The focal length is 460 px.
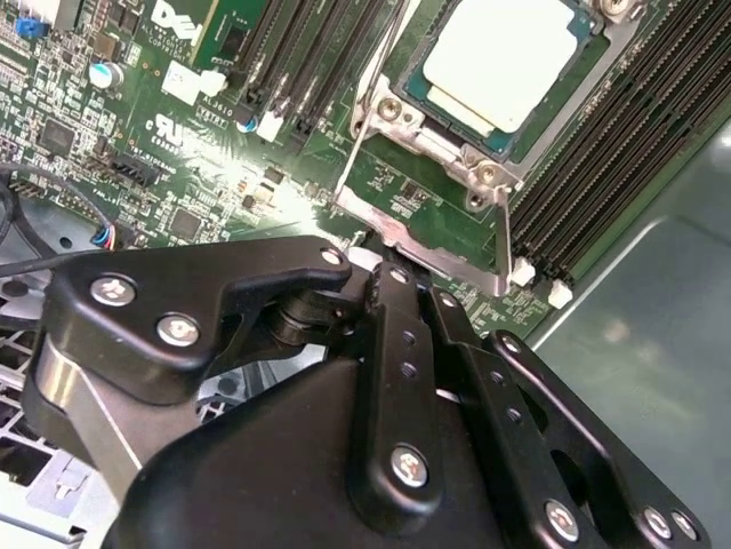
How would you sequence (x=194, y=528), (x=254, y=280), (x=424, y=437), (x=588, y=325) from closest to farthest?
(x=194, y=528)
(x=424, y=437)
(x=254, y=280)
(x=588, y=325)

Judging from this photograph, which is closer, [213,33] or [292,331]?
[292,331]

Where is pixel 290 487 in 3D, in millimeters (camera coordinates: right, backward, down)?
(-9, -58, 28)

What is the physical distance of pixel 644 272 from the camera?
17.7cm

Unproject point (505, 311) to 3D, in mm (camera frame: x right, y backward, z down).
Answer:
(67, -213, 18)

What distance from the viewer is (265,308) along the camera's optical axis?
0.109 metres

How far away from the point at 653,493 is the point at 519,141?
130 mm

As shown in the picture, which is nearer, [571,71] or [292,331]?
[292,331]

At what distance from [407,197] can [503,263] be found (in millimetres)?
48

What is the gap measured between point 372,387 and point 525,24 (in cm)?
14.1

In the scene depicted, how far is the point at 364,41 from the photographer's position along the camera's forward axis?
163mm

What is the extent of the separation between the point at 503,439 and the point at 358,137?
0.129 metres

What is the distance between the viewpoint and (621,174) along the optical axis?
0.595 feet

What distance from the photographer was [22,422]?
0.584ft

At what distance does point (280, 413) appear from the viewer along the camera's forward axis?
0.223ft

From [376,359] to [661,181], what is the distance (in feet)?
0.543

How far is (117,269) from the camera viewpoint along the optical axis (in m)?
0.073

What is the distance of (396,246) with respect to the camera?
5.75 inches

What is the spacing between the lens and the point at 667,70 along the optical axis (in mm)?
165

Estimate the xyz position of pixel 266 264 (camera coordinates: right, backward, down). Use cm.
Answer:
(-2.1, -9.7, -0.2)

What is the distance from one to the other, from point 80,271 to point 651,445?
0.533 feet

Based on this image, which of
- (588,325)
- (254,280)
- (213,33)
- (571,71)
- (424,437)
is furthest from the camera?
(588,325)
